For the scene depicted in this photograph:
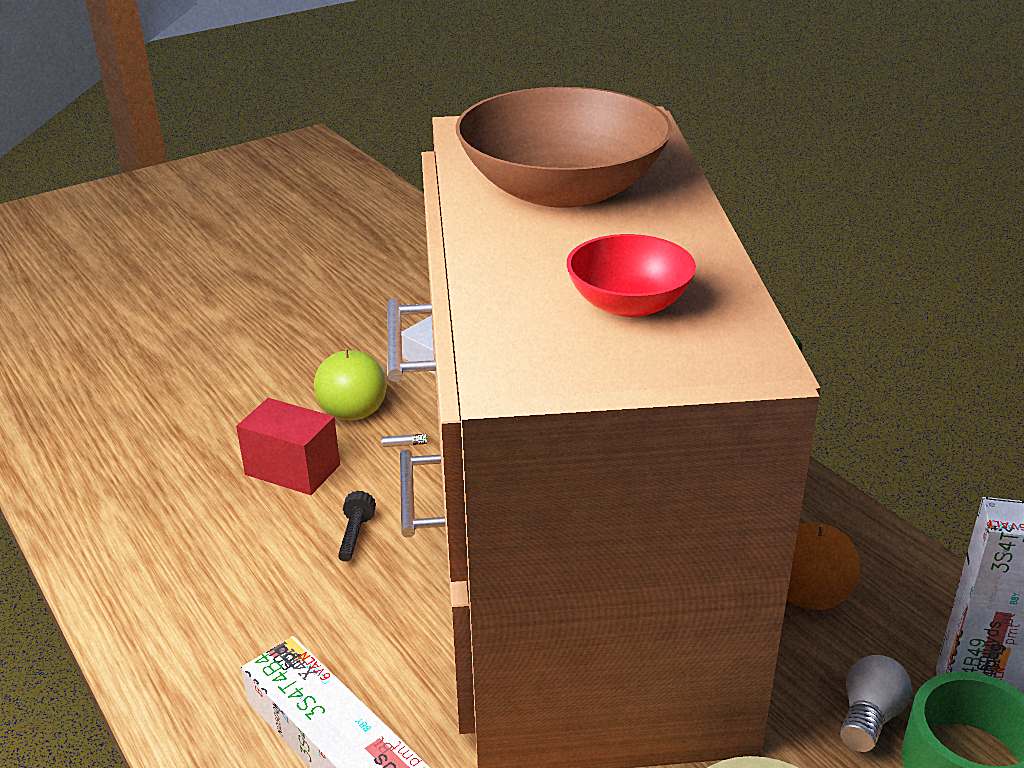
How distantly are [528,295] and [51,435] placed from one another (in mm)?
645

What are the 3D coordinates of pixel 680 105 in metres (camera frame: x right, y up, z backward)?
(0.633, 1.046, -4.433)

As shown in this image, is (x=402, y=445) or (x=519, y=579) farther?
(x=402, y=445)

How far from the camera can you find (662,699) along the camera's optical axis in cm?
81.6

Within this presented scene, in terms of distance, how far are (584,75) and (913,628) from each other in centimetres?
401.5

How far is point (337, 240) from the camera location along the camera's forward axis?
1547 mm

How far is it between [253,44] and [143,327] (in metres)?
4.028

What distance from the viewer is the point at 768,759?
80.1cm

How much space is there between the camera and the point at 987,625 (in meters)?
0.846

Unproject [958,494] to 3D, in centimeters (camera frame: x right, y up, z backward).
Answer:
(96.1, -23.8, -254.0)

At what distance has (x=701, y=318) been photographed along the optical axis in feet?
2.478

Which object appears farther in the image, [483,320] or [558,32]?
[558,32]

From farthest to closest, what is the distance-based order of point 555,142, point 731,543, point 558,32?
point 558,32 → point 555,142 → point 731,543

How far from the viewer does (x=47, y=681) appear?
2.140m

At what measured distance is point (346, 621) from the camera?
0.979 m

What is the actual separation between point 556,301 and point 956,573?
48.0cm

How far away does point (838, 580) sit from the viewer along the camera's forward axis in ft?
3.097
